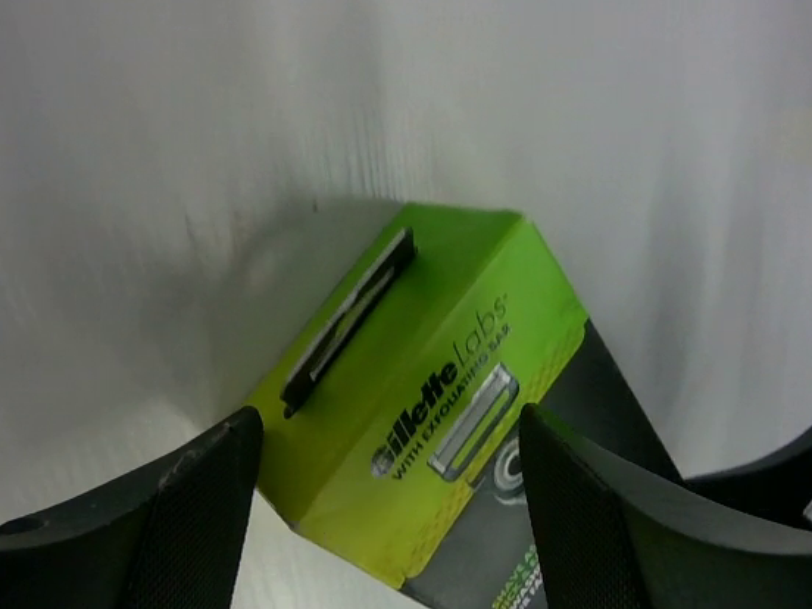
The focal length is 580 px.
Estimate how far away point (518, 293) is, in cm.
15.2
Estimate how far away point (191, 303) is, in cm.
15.6
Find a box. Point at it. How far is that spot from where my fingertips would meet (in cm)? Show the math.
Where the fingertips would meet: pixel (384, 419), depth ≈ 14.9 cm
Box: pixel (456, 325), depth ≈ 14.3 cm
Ahead = object depth - fingertip depth = 14.3 - 14.9 = -0.6 cm
Right of the fingertips ≈ 1.8 cm
Down from the fingertips ≈ -2.4 cm
Distance = sqrt(ahead^2 + right^2 + down^2) = sqrt((-0.6)^2 + 1.8^2 + (-2.4)^2) = 3.1 cm
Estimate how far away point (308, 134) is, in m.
0.162
